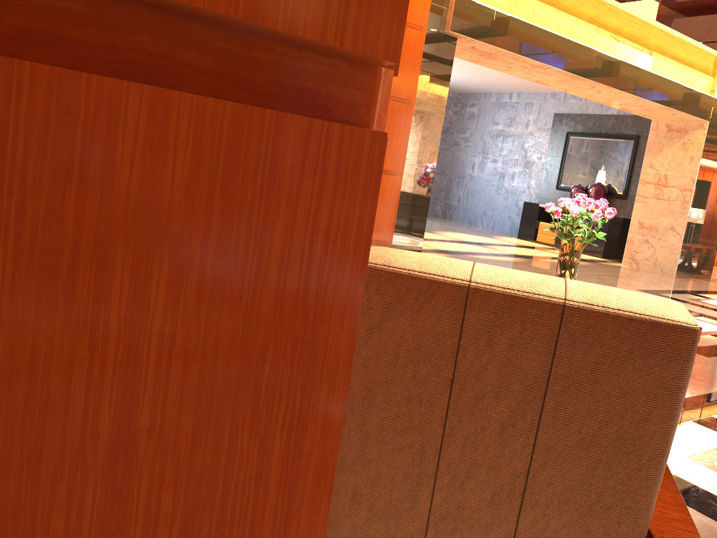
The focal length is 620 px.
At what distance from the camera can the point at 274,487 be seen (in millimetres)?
462

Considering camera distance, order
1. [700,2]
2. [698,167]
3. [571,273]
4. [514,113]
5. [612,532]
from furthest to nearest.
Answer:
[514,113] → [698,167] → [700,2] → [571,273] → [612,532]

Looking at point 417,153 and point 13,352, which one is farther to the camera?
point 417,153

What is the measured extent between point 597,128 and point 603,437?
45.1 ft

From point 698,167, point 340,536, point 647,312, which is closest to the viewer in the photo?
point 647,312

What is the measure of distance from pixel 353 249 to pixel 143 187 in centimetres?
16

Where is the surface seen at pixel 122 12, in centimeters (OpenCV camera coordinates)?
(-14, -14, 36)

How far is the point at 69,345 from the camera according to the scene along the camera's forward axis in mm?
359

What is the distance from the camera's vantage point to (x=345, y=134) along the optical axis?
1.44 feet

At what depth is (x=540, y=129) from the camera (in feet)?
48.5

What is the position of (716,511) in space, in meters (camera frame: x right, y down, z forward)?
(1.38, 1.03, 2.39)

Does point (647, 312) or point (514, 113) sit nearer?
point (647, 312)

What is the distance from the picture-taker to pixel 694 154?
425 inches

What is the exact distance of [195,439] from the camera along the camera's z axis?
1.37 feet

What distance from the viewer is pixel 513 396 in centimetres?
99

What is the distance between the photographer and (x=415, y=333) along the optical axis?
1010 millimetres

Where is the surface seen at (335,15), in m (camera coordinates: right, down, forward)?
(-0.02, -0.15, 0.42)

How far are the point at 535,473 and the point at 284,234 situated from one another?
2.55ft

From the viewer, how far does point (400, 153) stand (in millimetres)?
6987

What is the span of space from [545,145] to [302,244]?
15.1m

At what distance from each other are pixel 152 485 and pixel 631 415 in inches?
30.8

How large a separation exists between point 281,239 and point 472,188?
16391 mm

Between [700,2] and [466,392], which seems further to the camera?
[700,2]
